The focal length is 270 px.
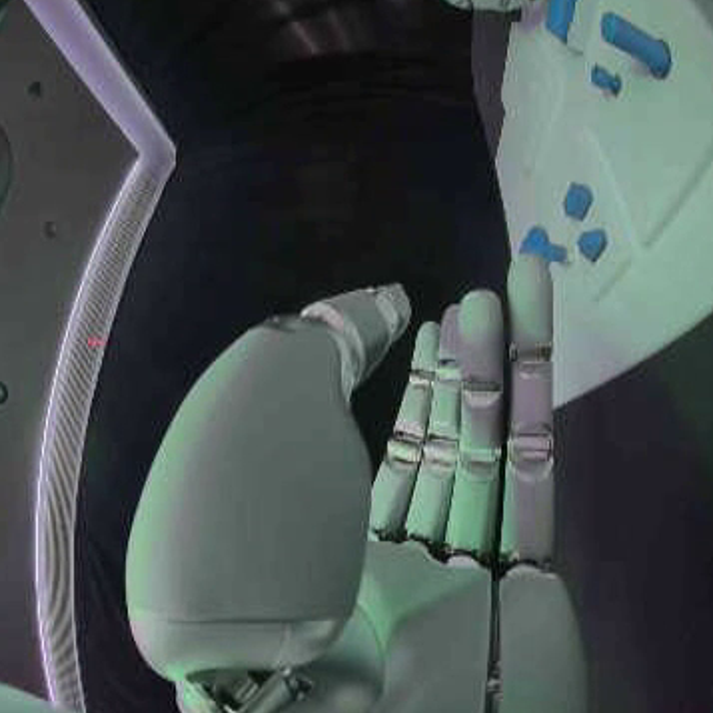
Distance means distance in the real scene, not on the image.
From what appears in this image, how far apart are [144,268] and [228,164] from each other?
678mm

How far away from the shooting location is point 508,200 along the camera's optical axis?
0.376 m

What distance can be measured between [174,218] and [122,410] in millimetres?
909

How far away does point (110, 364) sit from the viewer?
1.121 m

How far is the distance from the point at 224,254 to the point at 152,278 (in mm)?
519

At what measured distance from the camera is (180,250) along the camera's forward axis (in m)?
1.203

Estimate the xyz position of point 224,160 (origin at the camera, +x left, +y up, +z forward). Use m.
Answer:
(0.755, 0.931, 1.329)

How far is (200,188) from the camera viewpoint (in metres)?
1.311

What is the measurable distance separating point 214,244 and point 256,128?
69.1 cm

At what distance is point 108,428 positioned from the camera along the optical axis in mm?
1012

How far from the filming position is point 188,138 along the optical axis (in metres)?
1.548

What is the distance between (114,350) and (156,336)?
15.19 inches

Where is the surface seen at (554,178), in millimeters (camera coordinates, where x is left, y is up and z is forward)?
(-201, 148, 214)

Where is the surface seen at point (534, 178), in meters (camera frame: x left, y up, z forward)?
(-0.215, 0.175, 0.264)

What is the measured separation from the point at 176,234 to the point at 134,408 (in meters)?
0.778

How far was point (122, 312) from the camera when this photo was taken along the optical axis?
3.946ft

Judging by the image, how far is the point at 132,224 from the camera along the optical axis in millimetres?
1284

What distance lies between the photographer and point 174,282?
115.1cm
